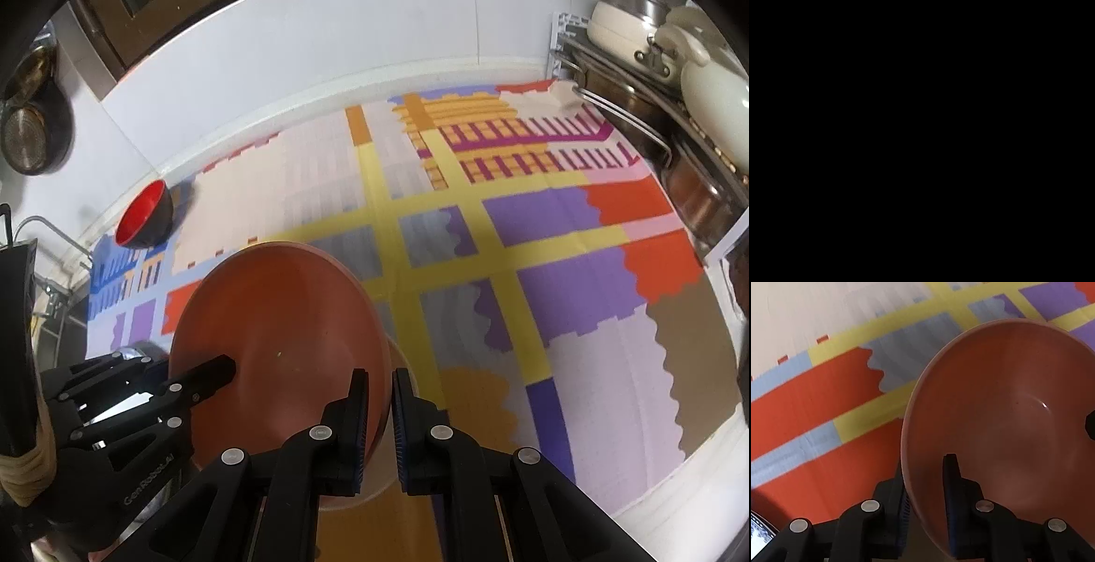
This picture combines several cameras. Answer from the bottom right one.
I'd like the distance from the camera to the surface at (x=951, y=501). In centimeters, please. No need to be exact.
8 cm
How far does the camera sit from the colourful patterned mat at (x=862, y=301) in centimeters? No need to be exact.
23 cm
Measure how far the colourful patterned mat at (x=862, y=301) and the surface at (x=859, y=492) are from each other. In centimeters, please. No need to be exact.
20 cm
Tell me the distance between the camera and the large terracotta-pink bowl at (x=1016, y=417). In centimeters, please. No need to be exact.
14 cm
please estimate depth for the surface at (x=859, y=492)
In centimeters, please. No need to be exact.
18 cm
please estimate depth for the surface at (x=895, y=405)
In centimeters, please. No need to be exact.
20 cm
